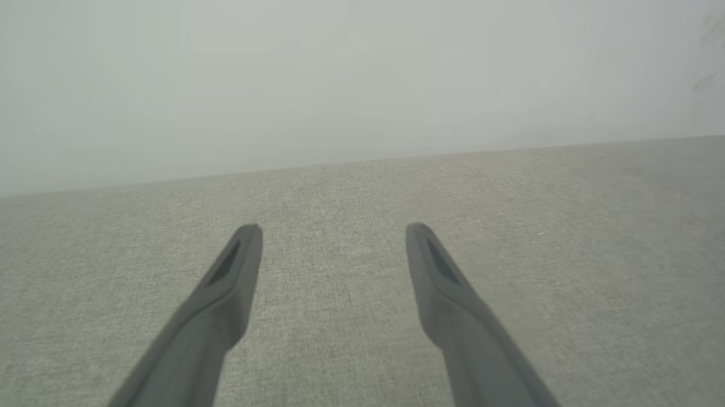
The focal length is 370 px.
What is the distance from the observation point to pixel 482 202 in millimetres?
283

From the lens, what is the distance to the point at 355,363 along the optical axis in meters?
0.163

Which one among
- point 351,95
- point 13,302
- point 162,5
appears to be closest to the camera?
point 13,302

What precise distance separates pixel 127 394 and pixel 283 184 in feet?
0.873

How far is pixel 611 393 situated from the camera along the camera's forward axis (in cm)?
15.4

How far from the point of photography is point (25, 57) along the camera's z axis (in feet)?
1.250

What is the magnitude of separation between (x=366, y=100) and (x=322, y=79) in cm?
6.5

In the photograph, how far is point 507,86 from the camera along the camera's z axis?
20.66 inches

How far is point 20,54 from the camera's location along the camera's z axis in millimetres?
378

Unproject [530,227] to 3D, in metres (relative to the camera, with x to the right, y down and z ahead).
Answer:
(0.114, 0.016, 0.253)

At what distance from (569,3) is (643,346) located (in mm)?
474

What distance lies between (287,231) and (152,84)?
1.023 feet

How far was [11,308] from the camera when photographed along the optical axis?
7.22 inches

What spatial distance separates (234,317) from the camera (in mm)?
79

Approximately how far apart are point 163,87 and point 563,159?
45.4 cm

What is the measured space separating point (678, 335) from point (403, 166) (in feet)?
0.765

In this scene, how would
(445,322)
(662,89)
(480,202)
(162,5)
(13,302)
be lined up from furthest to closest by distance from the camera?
1. (662,89)
2. (162,5)
3. (480,202)
4. (13,302)
5. (445,322)

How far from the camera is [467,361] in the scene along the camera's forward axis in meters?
0.067

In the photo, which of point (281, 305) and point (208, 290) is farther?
point (281, 305)

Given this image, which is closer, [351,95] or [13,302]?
[13,302]

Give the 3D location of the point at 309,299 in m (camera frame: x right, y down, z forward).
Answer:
(-0.028, 0.051, 0.193)

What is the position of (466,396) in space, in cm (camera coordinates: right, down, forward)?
(1.9, 3.4, 6.5)

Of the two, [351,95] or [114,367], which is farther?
[351,95]
